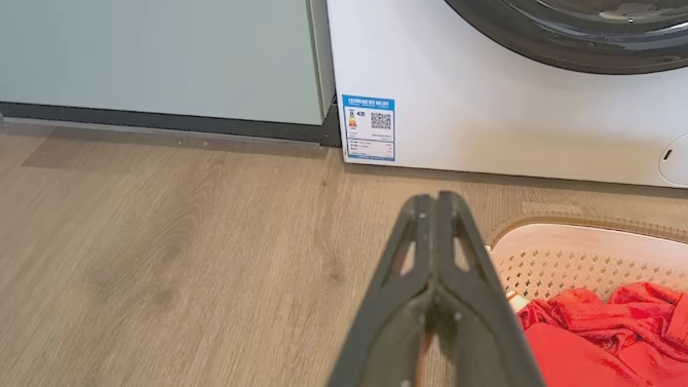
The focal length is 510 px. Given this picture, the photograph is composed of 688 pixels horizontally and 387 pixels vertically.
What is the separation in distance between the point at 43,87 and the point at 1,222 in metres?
0.189

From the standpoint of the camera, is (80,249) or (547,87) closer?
(547,87)

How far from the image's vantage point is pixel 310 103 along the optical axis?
2.243 ft

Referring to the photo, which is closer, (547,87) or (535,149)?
(547,87)

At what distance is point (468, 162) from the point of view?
68.9 cm

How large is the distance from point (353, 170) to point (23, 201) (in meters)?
0.459

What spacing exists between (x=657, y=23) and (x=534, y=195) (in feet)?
1.009

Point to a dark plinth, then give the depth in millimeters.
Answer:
(164,120), 781 millimeters

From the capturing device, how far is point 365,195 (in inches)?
28.72

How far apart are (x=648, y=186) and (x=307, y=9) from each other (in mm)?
543

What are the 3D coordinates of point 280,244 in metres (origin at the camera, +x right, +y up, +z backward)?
(-0.077, -0.064, -0.688)

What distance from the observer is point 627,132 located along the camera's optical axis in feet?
1.929

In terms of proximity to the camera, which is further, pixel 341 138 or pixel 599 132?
pixel 341 138

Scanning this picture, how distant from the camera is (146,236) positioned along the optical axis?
72.8cm

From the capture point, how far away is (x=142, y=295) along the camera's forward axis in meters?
0.663

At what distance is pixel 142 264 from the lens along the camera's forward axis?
27.43 inches

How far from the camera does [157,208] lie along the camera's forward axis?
76.0 centimetres

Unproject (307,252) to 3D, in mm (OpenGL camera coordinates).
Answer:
(-43, -73, -675)
